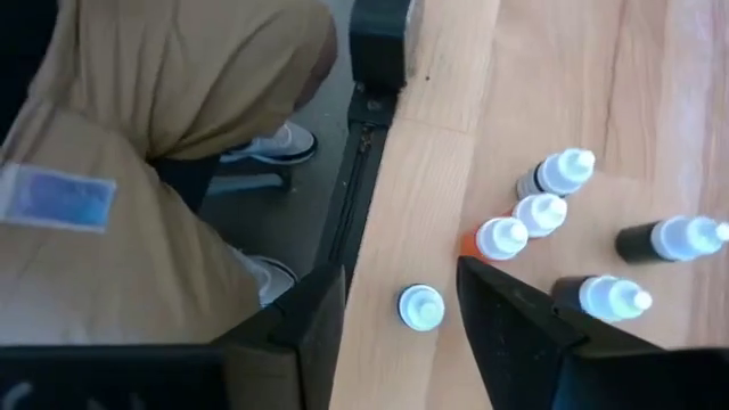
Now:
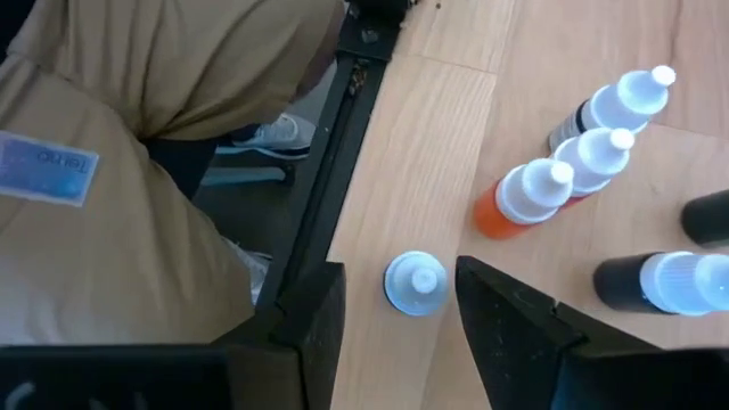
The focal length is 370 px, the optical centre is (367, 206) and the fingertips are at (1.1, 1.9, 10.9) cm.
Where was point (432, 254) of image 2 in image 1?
[432, 285]
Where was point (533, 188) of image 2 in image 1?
[500, 240]
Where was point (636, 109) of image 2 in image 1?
[572, 178]
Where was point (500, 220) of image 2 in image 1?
[480, 255]
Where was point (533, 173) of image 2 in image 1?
[499, 229]
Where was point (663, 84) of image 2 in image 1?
[588, 164]
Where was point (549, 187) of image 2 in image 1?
[511, 241]
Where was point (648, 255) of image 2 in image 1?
[586, 277]
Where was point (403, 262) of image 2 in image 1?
[410, 288]
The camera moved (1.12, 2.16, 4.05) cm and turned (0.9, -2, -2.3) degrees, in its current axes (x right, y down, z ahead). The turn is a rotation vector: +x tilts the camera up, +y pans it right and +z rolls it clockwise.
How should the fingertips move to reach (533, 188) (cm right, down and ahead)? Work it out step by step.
Match in image 1: (500, 240)
Lens distortion: small
With the camera's turn undone = (500, 240) rotated by (-0.9, 2, 2.3) degrees = (513, 252)
Disparity in y = 252 - 188 = 64 px
Pixels from centre = 252 - 206 = 46 px
Depth = (focal length * move down - pixels from centre * move ahead) / disparity = (370 * 2.16 - 46 * 4.05) / 64 = (799.2 - 186.3) / 64 = 612.9 / 64 = 9.6 cm
Right of the camera = (x - centre x) * depth / focal length = (533 - 367) * 9.6 / 370 = 4.3 cm
Down from the camera = (y - centre y) * depth / focal length = (188 - 206) * 9.6 / 370 = -0.5 cm
From the fingertips = (right, down, depth) - fingertips = (4.3, -0.5, 9.6) - (1.1, 1.9, 10.9) = (3.2, -2.4, -1.3) cm
Would closing now pinch that exact spot? no
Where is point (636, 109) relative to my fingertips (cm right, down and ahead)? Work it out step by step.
Match in image 1: (572, 178)
Lens distortion: small
With the camera's turn undone = (572, 178) rotated by (-0.9, 2, 2.3) degrees = (590, 192)
Disparity in y = 192 - 109 = 83 px
Pixels from centre = 192 - 206 = -14 px
Depth = (focal length * move down - pixels from centre * move ahead) / disparity = (370 * 2.16 - (-14) * 4.05) / 83 = (799.2 - (-56.7)) / 83 = 855.9 / 83 = 10.3 cm
Right of the camera = (x - centre x) * depth / focal length = (636 - 367) * 10.3 / 370 = 7.5 cm
Down from the camera = (y - centre y) * depth / focal length = (109 - 206) * 10.3 / 370 = -2.7 cm
From the fingertips = (right, down, depth) - fingertips = (7.5, -2.7, 10.3) - (1.1, 1.9, 10.9) = (6.4, -4.6, -0.6) cm
Would closing now pinch that exact spot? no
